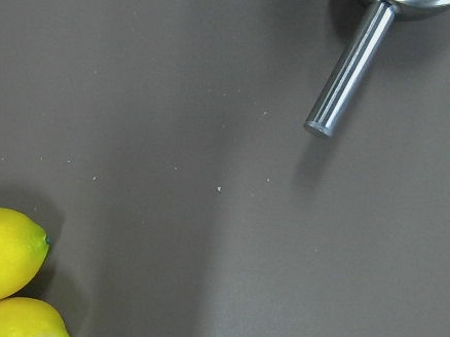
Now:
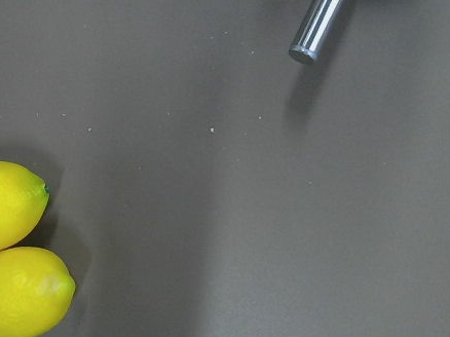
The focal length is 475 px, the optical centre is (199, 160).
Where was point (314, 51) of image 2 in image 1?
[330, 128]
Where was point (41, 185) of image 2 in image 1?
[42, 237]
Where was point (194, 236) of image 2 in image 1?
[194, 295]
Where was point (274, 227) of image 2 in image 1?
[276, 292]
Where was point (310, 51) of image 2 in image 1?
[326, 128]
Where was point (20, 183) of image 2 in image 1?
[20, 235]
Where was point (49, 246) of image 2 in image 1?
[47, 295]
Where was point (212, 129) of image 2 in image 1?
[219, 188]
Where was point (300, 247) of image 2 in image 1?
[301, 314]
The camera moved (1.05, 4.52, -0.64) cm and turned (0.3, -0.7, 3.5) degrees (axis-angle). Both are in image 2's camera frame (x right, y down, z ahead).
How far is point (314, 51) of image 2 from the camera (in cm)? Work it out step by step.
Match in image 1: (330, 128)
Lens distortion: small
Corrected for the turn = (330, 128) rotated by (-0.3, 0.7, -3.5) degrees = (334, 122)
Shift in y = 122 - 51 = 71 px
Pixels from centre = 122 - 160 = -38 px
Depth = (focal length * move down - pixels from centre * move ahead) / shift = (475 * 4.52 - (-38) * (-0.64)) / 71 = (2147 - 24.32) / 71 = 2122.68 / 71 = 29.9 cm
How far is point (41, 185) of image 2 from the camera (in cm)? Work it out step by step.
Match in image 1: (42, 237)
Lens distortion: small
Corrected for the turn = (42, 237) rotated by (-0.3, 0.7, -3.5) degrees = (53, 248)
Shift in y = 248 - 185 = 63 px
Pixels from centre = 248 - 160 = 88 px
Depth = (focal length * move down - pixels from centre * move ahead) / shift = (475 * 4.52 - 88 * (-0.64)) / 63 = (2147 - (-56.32)) / 63 = 2203.32 / 63 = 35.0 cm
